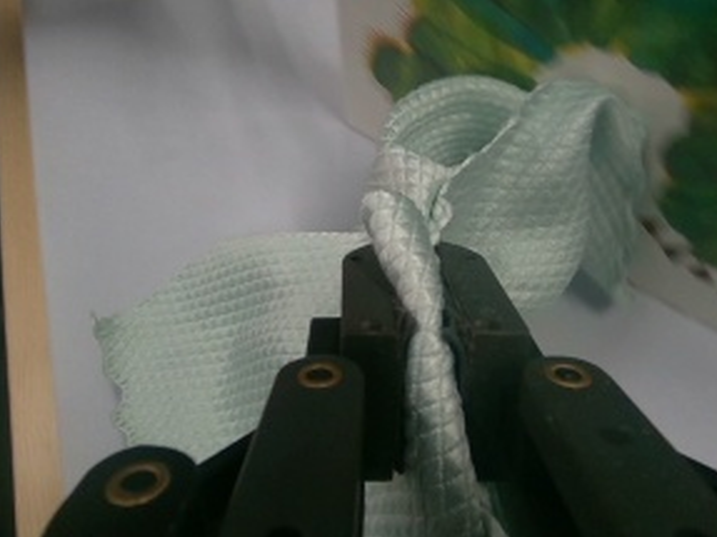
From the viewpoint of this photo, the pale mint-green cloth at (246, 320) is 140 millimetres away.
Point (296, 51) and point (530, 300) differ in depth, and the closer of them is point (530, 300).
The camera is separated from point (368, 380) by 79 millimetres.
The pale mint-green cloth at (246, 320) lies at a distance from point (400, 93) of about 82 millimetres.
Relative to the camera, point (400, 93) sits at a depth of 164 millimetres.
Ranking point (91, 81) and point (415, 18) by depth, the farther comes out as point (91, 81).
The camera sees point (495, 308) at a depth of 81 millimetres.
